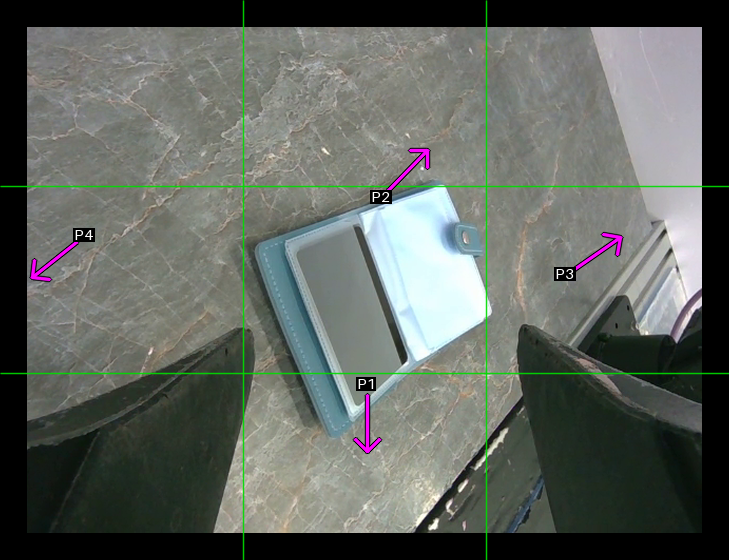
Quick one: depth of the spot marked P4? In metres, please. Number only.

0.175

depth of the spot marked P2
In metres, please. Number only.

0.320

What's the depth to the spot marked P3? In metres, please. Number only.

0.513

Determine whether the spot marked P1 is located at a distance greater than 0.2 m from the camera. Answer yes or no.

yes

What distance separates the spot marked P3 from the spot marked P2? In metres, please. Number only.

0.322

